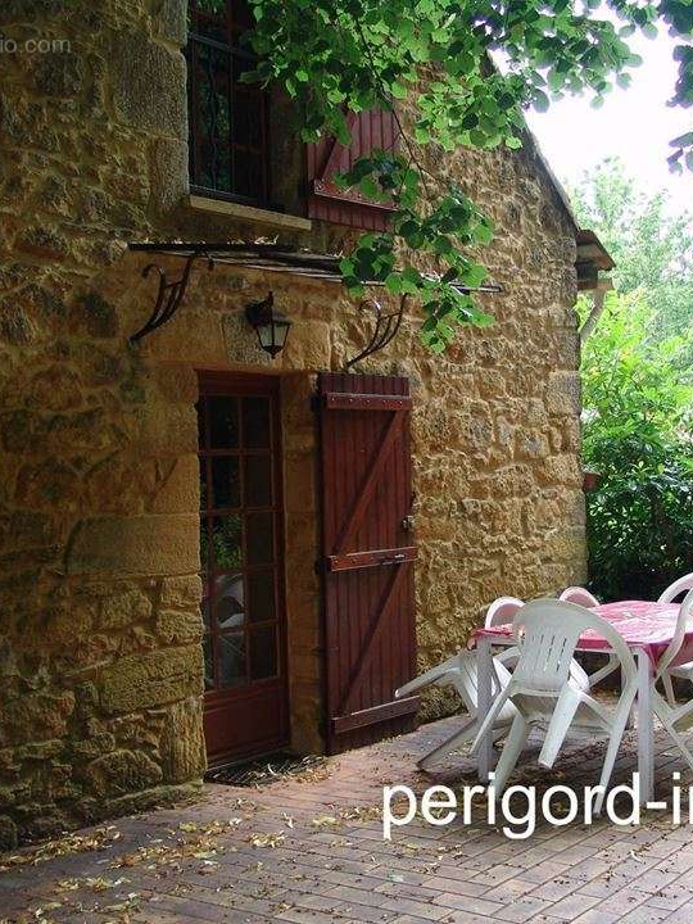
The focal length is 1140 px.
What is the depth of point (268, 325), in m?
5.55
